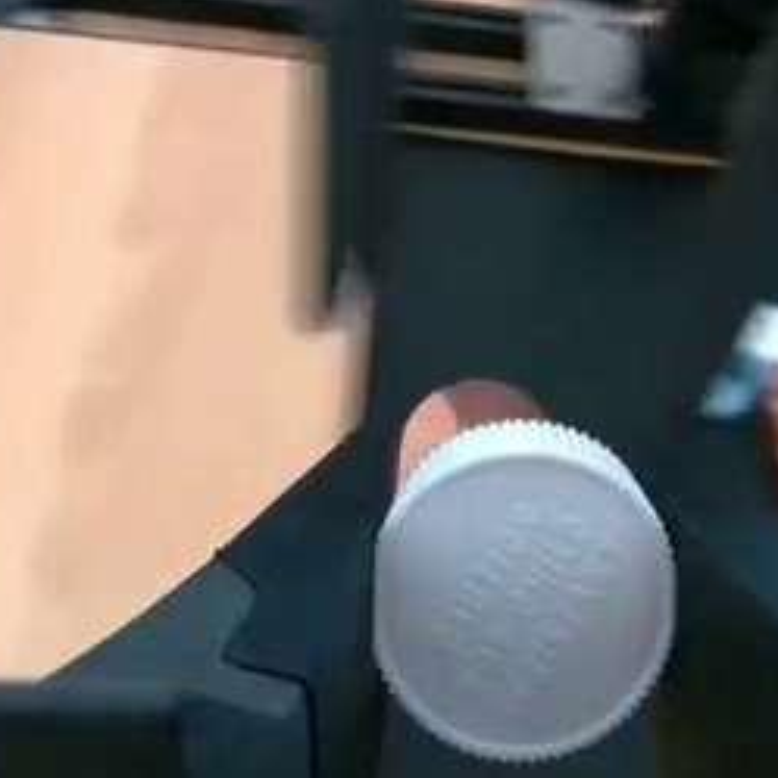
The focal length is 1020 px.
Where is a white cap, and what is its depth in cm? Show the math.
Position in the image: (526, 576)
Endpoints: (524, 423), (524, 760)
Size in pixels = 760 − 423 = 337 px
Actual size ≈ 2.7 cm
Depth = focal length × actual size ÷ size in pixels = 1020 × 2.7 ÷ 337 = 8.2 cm
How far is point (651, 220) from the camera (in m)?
0.506
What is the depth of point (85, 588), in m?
0.336
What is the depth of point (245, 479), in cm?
36.3
